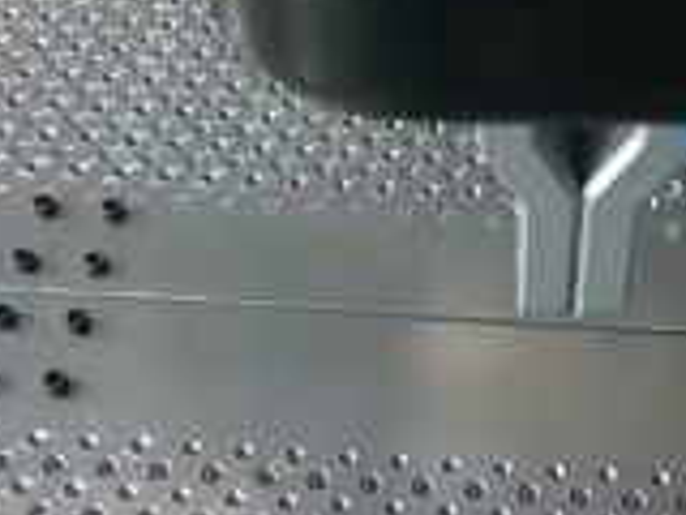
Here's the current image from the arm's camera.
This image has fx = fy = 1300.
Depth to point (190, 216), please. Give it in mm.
586
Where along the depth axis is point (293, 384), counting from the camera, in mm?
527
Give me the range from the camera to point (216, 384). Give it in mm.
530
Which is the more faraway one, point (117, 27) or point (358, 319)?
point (117, 27)
